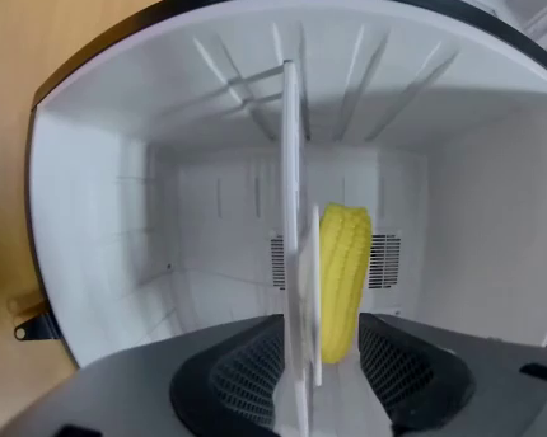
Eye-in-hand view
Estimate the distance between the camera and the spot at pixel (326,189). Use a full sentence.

From where the picture was taken, the spot at pixel (326,189) is about 0.250 m away.

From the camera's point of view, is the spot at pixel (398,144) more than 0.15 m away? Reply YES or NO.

YES

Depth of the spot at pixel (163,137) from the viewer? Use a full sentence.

The scene depth at the spot at pixel (163,137) is 0.207 m.

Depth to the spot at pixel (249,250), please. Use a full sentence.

The spot at pixel (249,250) lies at roughly 0.275 m from the camera.

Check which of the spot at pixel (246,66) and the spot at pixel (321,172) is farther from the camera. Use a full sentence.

Depth comparison of the spot at pixel (246,66) and the spot at pixel (321,172): the farther is the spot at pixel (321,172).

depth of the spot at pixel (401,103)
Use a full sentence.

Looking through the camera, the spot at pixel (401,103) is about 0.110 m away.

